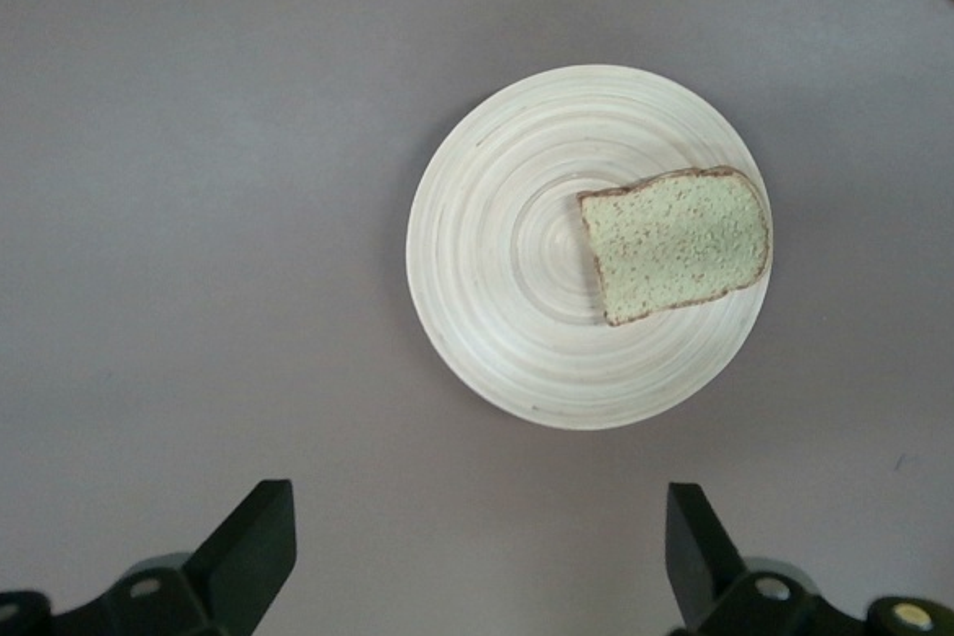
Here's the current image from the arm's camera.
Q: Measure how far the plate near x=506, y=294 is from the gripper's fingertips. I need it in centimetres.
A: 38.7 centimetres.
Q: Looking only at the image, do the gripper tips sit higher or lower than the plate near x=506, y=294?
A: Lower.
